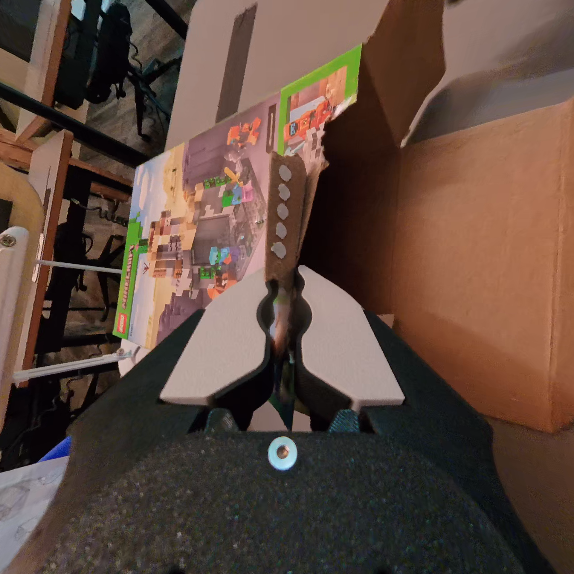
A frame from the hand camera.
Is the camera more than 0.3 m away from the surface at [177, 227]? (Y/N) N
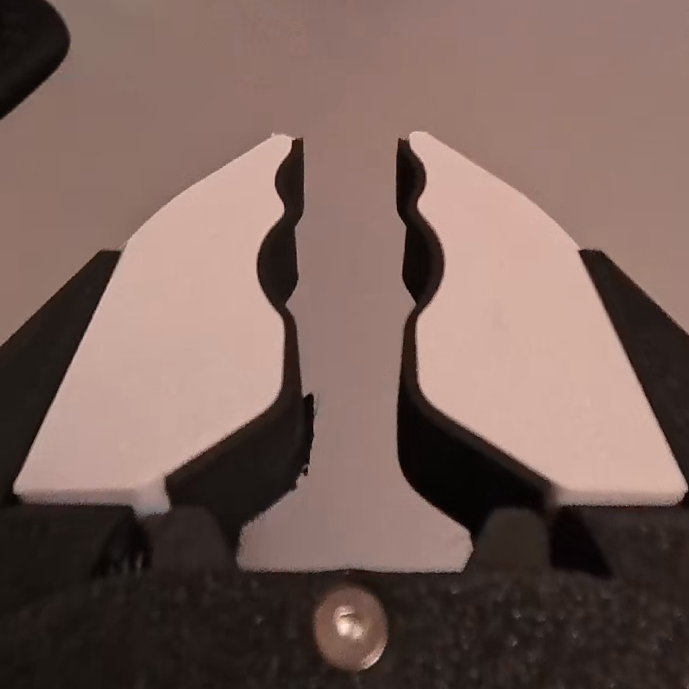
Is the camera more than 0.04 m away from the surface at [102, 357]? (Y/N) Y
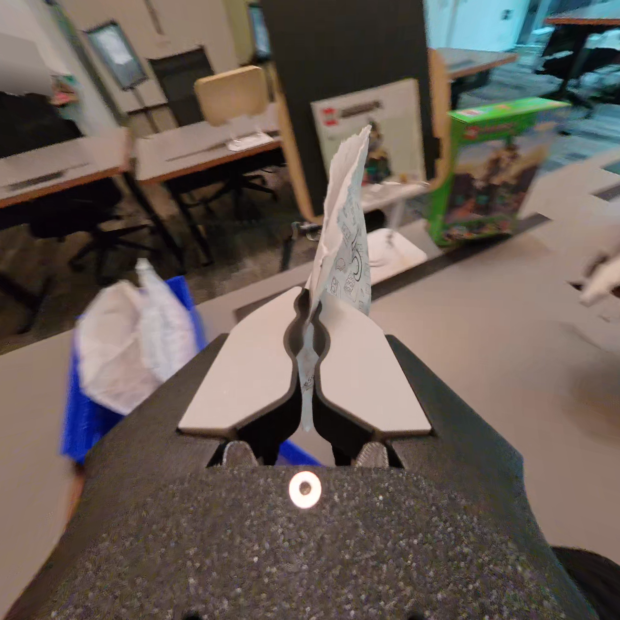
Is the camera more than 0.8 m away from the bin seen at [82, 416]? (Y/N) N
